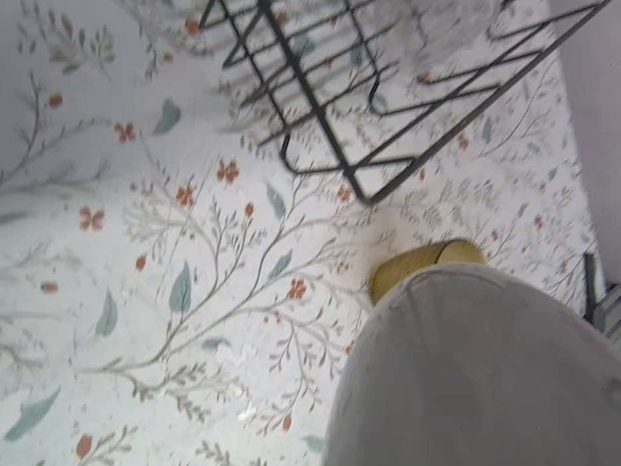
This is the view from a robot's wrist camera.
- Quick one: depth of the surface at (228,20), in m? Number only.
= 0.333
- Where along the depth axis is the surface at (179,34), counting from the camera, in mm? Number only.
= 312
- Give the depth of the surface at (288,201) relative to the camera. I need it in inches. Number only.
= 13.6
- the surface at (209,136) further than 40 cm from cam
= no
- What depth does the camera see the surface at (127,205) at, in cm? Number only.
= 28.0
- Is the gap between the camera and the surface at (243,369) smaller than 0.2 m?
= no
